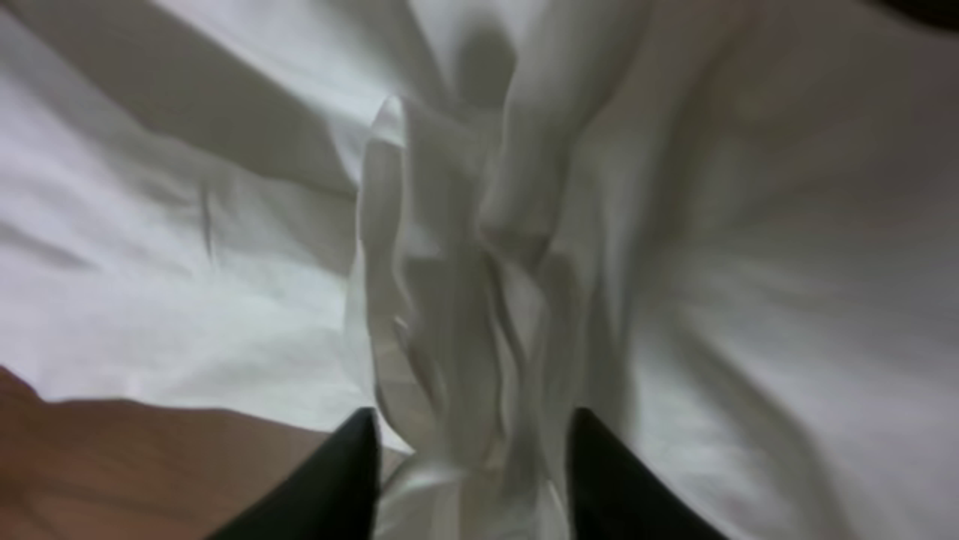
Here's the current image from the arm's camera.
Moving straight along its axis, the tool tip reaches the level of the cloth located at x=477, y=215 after 5cm.
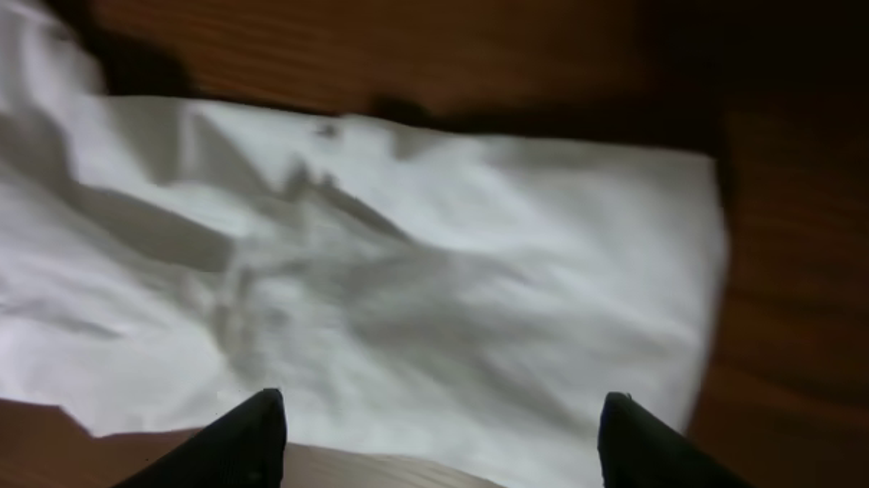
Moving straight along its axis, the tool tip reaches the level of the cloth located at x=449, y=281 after 11cm.
